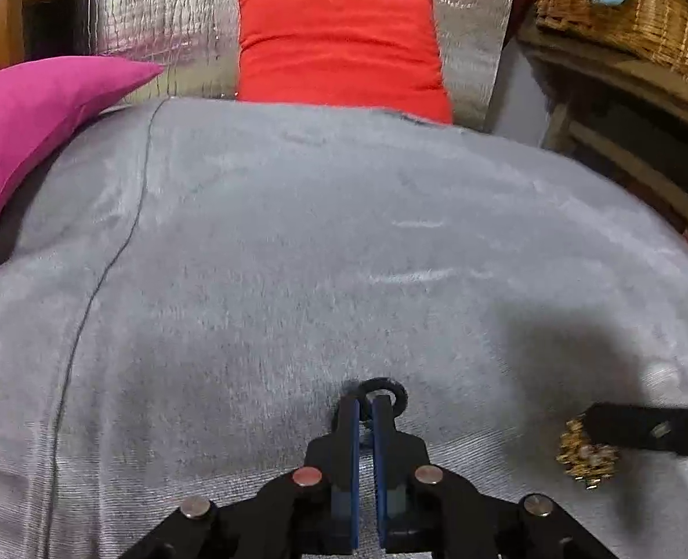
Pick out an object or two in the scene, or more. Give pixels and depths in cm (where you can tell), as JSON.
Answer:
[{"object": "red pillow", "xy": [342, 51], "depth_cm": 55.6}, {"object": "wicker basket", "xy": [632, 10]}, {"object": "brooch", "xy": [589, 454], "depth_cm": 12.3}, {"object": "grey bed cover", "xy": [301, 242], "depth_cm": 26.0}, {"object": "small black ring", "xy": [387, 388]}]

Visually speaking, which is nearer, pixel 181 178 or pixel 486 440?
pixel 486 440

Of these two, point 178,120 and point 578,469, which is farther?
point 178,120

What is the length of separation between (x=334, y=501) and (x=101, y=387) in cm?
15.9

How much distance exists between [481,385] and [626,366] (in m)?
0.115

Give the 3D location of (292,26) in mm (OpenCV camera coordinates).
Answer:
(-103, -488, 555)

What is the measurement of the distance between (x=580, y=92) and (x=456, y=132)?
59.1 centimetres

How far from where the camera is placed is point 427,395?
164mm

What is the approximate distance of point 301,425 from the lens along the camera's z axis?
15.1 cm

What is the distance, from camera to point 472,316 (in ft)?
0.673

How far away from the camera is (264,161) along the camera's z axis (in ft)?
1.256

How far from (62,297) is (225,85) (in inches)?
26.62

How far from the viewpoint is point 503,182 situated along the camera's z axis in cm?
36.4

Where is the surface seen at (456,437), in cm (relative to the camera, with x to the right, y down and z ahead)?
(5.1, 7.1, 14.5)

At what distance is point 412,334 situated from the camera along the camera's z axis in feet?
0.636

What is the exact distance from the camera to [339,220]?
286mm

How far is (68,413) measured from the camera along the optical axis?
5.60 inches

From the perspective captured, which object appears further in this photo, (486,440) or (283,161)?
(283,161)
